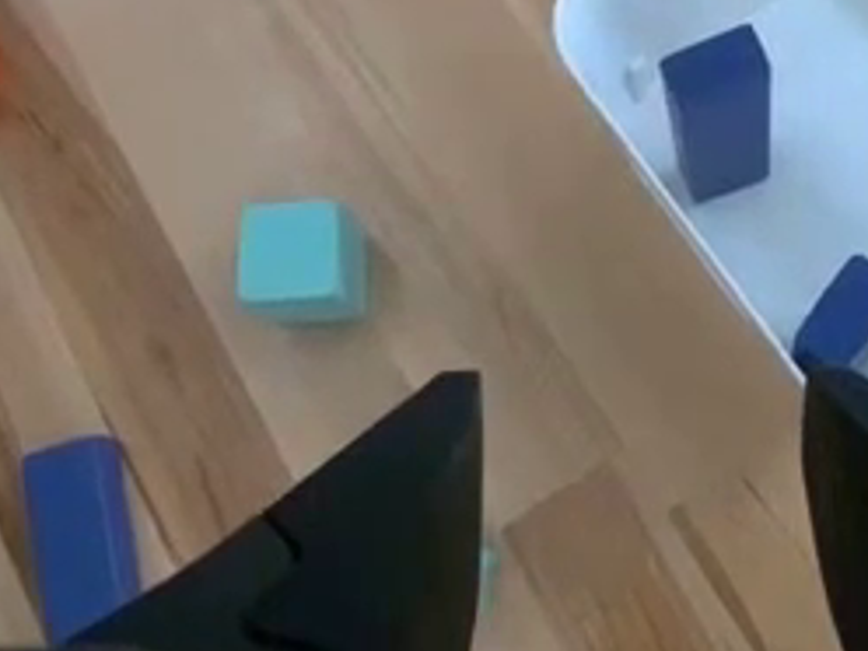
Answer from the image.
How wide is the teal cube at pixel (299,271) from the gripper's point of view? Answer: ~3.6 cm
Depth of the purple block at pixel (719,71) from the viewer? Answer: ~27.4 cm
